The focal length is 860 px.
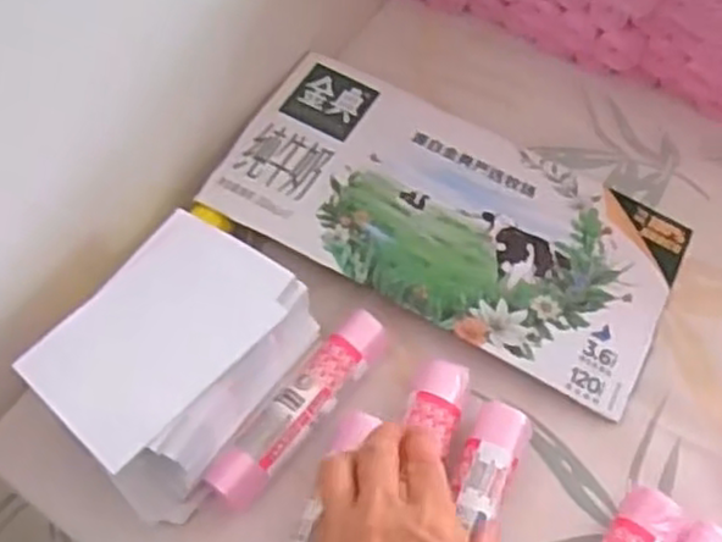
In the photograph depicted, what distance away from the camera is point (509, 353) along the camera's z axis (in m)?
0.472

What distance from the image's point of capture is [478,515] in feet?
1.376

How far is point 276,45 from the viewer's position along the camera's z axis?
1.743 ft

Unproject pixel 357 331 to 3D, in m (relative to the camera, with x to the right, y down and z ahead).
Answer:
(-0.001, 0.032, 0.466)

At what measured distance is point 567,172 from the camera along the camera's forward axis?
52.8cm

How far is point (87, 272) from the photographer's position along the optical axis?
0.475 metres

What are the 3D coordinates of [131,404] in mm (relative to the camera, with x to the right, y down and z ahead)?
(-106, 61, 406)

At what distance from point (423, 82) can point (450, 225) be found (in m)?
0.125

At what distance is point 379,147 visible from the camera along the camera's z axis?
0.530 m

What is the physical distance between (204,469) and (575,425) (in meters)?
0.193

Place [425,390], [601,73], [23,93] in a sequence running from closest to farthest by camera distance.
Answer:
1. [23,93]
2. [425,390]
3. [601,73]

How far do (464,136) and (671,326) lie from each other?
0.556 feet

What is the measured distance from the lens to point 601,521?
441 millimetres

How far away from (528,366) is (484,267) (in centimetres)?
6.2

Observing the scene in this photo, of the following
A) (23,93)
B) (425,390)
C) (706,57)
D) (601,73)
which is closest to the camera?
(23,93)

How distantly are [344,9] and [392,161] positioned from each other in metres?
0.128

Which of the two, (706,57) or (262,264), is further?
(706,57)

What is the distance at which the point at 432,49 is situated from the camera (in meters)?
0.594

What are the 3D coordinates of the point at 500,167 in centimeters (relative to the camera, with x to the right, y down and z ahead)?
(8.7, -6.4, 52.9)

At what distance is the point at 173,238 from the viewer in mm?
447

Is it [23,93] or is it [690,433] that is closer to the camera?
[23,93]

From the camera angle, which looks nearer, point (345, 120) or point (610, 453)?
point (610, 453)

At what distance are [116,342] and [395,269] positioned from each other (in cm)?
15.9
